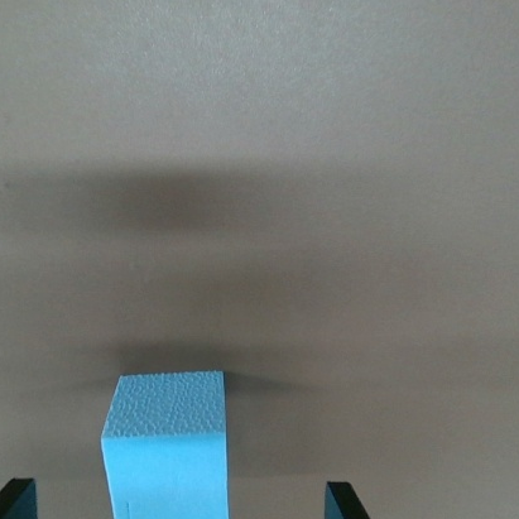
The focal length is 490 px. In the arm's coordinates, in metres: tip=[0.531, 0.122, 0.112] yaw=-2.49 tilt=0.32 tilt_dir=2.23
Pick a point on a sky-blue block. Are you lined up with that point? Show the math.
Sky-blue block: at (163, 442)
Where the gripper would land: (193, 333)
Error right in the image ≈ -0.014 m
Error up in the image ≈ -0.026 m
Image right, in the arm's axes = (cos(yaw), sin(yaw)) = (cos(-2.49), sin(-2.49)) = (-0.795, -0.606)
Image up, in the arm's axes = (-sin(yaw), cos(yaw)) = (0.606, -0.795)
Move = error right · image right + error up · image up = -0.014 · (-0.795, -0.606) + (-0.026) · (0.606, -0.795) = (-0.005, 0.029) m
Target = tip + move = (0.531, 0.122) + (-0.005, 0.029) = (0.526, 0.151) m
Distance to move = √((-0.005)² + 0.029²) = 0.029 m
Lined up (within 0.02 m)? 0.029 ≥ 0.02, so no
